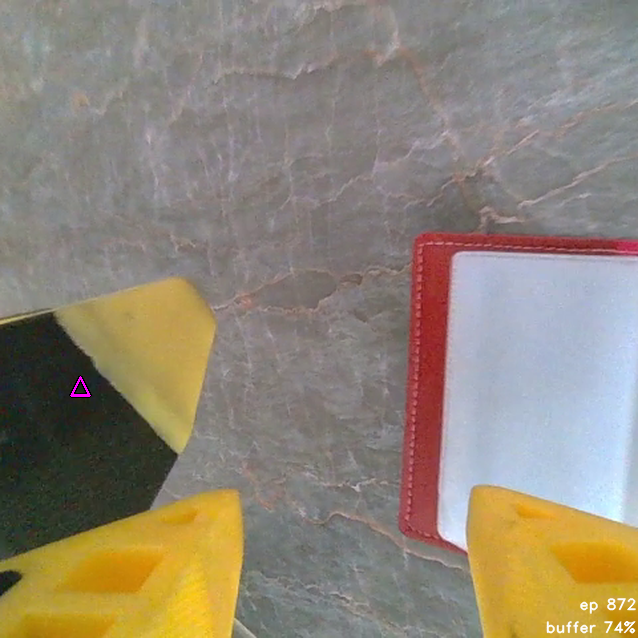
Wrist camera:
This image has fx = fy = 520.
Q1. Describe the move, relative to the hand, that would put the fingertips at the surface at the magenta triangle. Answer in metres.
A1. 0.049 to the left; 0.020 up; 0.010 forward

